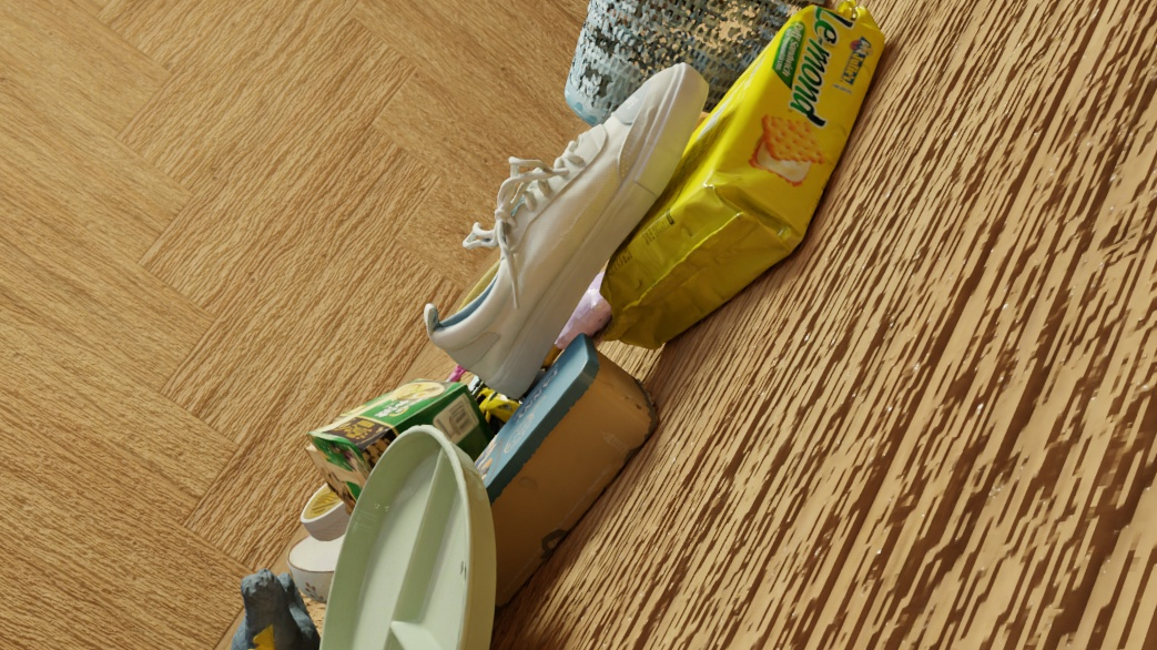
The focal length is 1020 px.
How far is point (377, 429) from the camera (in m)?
0.693
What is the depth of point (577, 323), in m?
0.930
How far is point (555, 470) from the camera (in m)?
0.603
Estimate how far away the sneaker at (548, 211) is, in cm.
65.9
